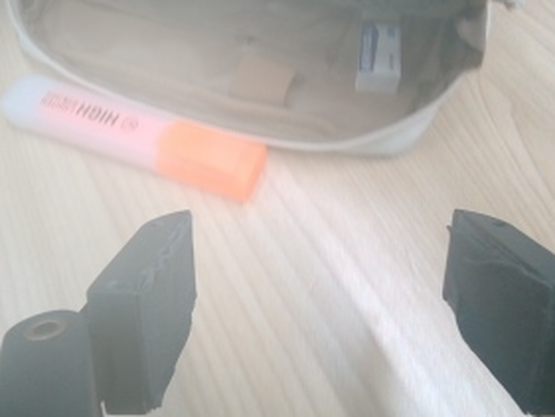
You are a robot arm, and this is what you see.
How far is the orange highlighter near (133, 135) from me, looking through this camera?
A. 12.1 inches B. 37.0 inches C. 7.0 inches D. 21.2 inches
C. 7.0 inches
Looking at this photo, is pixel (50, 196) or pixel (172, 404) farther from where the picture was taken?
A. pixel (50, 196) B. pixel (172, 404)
A. pixel (50, 196)
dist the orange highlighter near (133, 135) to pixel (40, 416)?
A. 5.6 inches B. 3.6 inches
A. 5.6 inches
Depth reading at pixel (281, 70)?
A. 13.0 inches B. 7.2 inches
B. 7.2 inches
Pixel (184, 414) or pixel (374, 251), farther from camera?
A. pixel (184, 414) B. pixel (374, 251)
B. pixel (374, 251)
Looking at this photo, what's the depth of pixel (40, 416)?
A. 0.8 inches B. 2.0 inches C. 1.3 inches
B. 2.0 inches
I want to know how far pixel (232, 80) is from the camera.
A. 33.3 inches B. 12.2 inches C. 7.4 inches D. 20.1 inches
C. 7.4 inches
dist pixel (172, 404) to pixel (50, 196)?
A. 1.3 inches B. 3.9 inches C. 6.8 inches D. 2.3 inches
B. 3.9 inches
